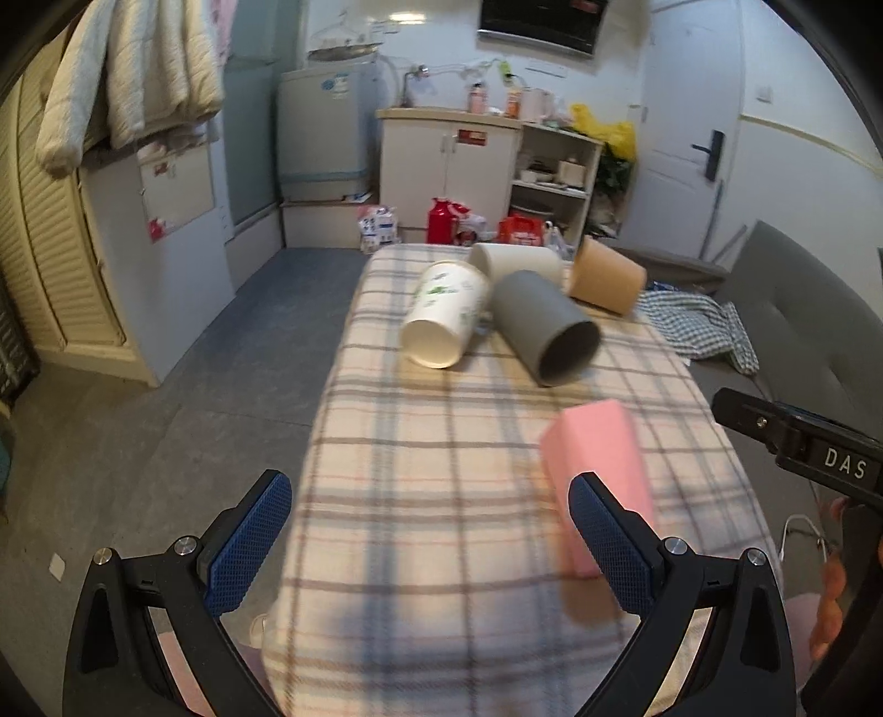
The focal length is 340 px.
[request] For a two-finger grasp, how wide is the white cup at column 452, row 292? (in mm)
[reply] 56
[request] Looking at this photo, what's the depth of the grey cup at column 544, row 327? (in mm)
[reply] 258
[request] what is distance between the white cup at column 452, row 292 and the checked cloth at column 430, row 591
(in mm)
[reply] 223
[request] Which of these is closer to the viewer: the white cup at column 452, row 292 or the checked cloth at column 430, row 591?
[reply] checked cloth
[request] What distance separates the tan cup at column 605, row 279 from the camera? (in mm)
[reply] 366
